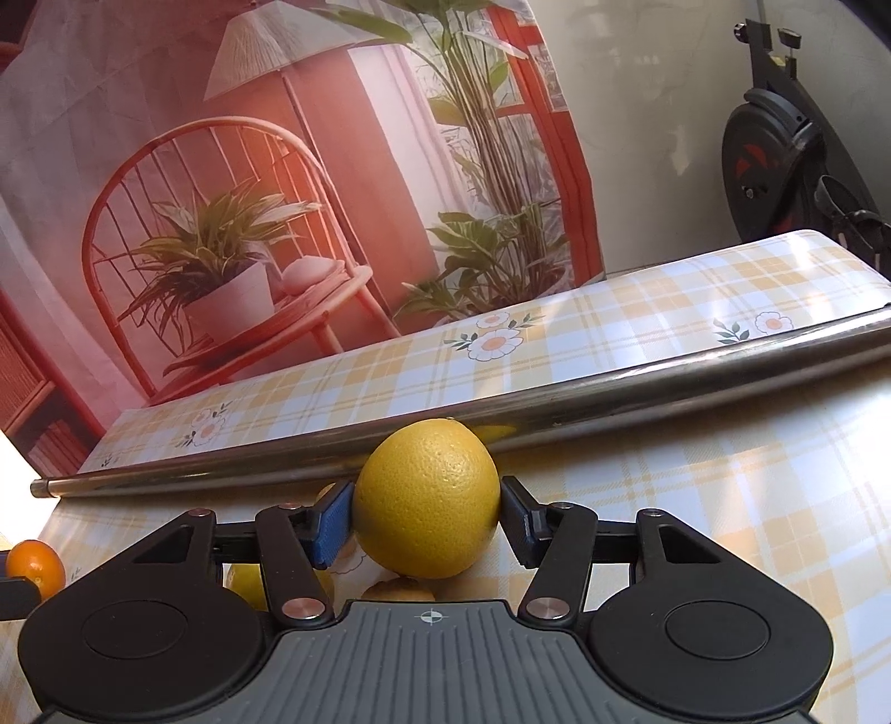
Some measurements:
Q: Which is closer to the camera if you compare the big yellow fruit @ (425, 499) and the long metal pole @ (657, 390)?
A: the big yellow fruit
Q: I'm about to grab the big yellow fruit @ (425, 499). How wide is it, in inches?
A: Maybe 1.7 in.
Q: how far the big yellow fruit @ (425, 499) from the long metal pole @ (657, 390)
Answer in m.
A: They're about 0.113 m apart.
